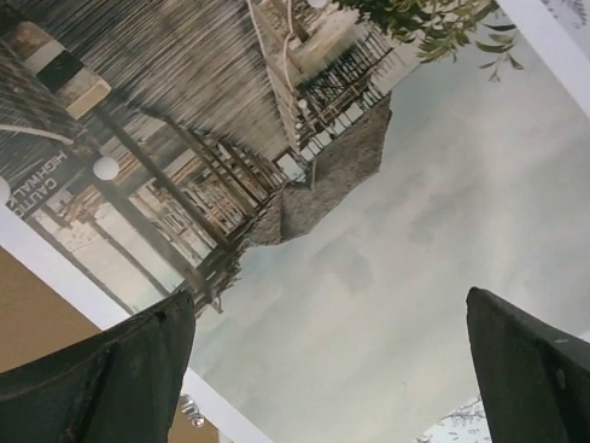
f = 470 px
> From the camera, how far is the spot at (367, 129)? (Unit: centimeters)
Around 27.1 cm.
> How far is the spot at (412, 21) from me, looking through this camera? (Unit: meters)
Around 0.265 m.
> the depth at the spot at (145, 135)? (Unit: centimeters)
Around 25.7 cm.
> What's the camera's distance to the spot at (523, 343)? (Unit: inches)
Around 4.0 in.
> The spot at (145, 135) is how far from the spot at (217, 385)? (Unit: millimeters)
Around 149 mm.
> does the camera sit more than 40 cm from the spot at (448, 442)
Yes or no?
No.
